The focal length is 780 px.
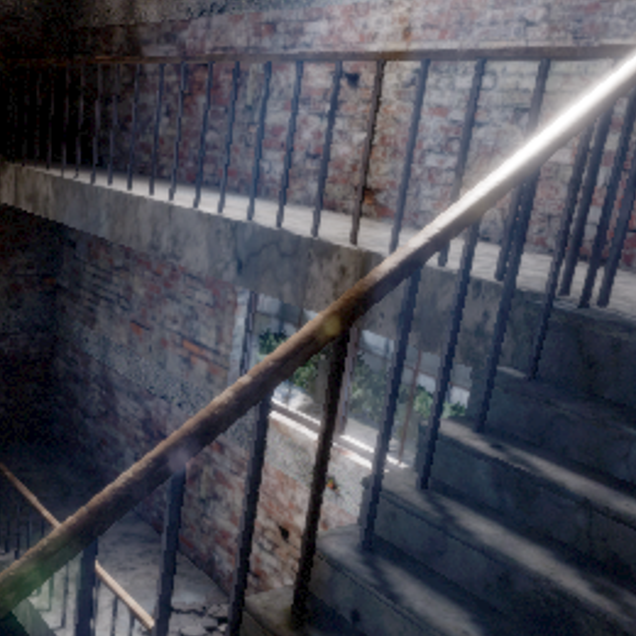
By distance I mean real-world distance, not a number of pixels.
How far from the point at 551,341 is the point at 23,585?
1704 millimetres

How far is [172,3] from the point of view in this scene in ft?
24.1

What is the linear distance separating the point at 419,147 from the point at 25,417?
6.58 m

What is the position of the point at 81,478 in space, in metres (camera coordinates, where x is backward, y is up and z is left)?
(-8.77, -1.88, 2.75)

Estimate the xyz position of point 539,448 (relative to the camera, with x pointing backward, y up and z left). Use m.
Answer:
(-2.22, -0.38, -0.61)

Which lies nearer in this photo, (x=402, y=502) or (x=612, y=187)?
(x=402, y=502)

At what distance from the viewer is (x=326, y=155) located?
3.61m

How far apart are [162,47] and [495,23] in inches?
148

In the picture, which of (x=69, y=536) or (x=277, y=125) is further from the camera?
(x=277, y=125)

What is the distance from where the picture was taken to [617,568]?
1.87 meters

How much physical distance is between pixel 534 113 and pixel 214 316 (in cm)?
450

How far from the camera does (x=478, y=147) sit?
15.9ft

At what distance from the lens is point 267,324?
31269 millimetres

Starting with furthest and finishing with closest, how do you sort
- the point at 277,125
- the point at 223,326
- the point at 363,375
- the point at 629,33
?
the point at 363,375 → the point at 223,326 → the point at 277,125 → the point at 629,33

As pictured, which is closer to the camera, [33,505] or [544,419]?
[544,419]

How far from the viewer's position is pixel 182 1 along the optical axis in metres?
7.21

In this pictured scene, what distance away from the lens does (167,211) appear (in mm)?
4469

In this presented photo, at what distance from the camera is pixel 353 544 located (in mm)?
2088

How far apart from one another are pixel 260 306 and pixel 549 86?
3174 millimetres

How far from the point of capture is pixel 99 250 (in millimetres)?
8566

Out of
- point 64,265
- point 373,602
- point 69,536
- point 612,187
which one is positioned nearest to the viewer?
point 69,536

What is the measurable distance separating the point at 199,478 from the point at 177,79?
12.1 ft

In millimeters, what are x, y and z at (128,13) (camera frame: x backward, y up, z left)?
(-7943, 2980, 1910)
